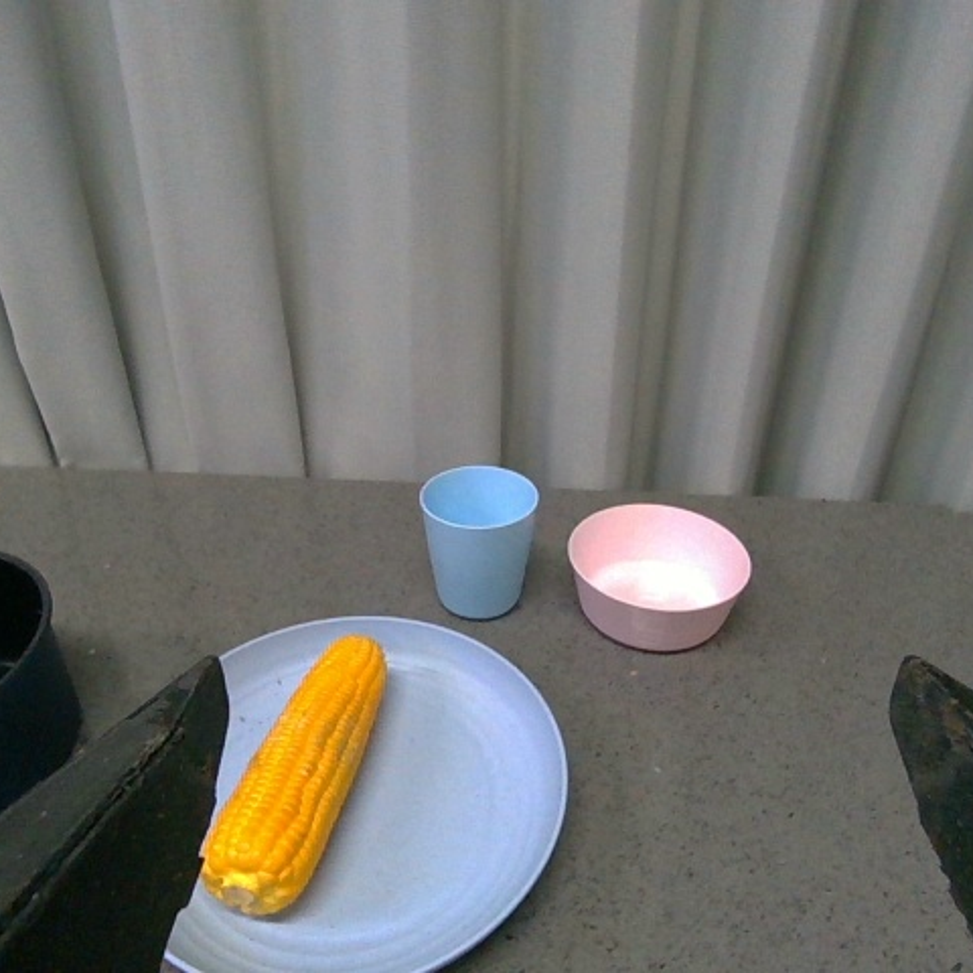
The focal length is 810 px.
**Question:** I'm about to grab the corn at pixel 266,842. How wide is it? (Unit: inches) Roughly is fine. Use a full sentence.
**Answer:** Edge to edge, the corn at pixel 266,842 spans 2 in.

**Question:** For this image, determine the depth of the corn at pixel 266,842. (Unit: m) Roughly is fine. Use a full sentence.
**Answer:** From the lens, the corn at pixel 266,842 is about 0.34 m away.

